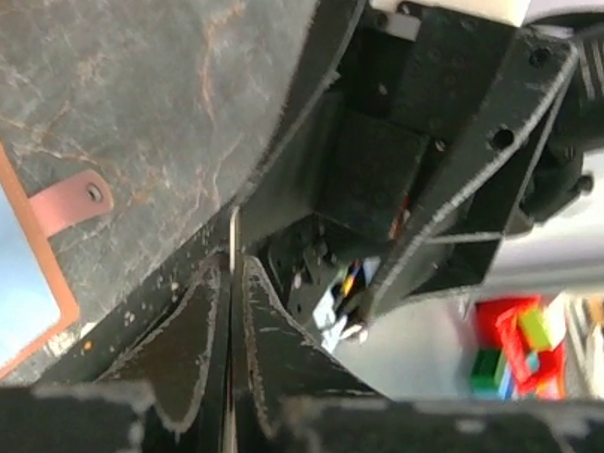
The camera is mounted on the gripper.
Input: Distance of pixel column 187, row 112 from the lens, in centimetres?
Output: 42.4 cm
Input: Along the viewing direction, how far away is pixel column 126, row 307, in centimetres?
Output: 35.6 cm
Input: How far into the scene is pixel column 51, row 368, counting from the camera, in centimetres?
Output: 30.9 cm
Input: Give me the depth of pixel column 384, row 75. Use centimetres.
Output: 27.3 cm
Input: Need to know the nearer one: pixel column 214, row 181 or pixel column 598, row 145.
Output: pixel column 598, row 145
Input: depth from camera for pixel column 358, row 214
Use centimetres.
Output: 28.5 cm
